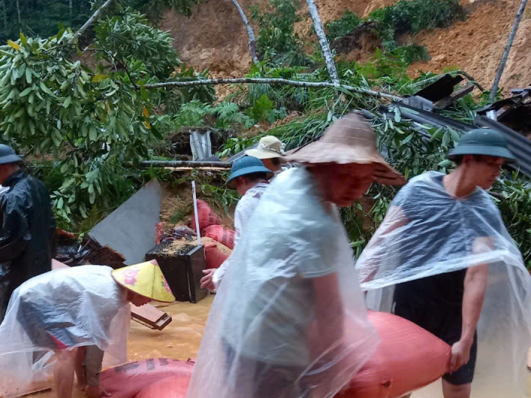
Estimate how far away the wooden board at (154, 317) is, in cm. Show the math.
Edges: (132, 306), (168, 325)
Physical size ~ 31.3 cm
Apparent size = sqrt((168 - 132)**2 + (325 - 306)**2) = 41 px
Focal length ~ 700 px
Depth = focal length * physical size / apparent size = 700 * 31.3 / 41 = 534.4 cm
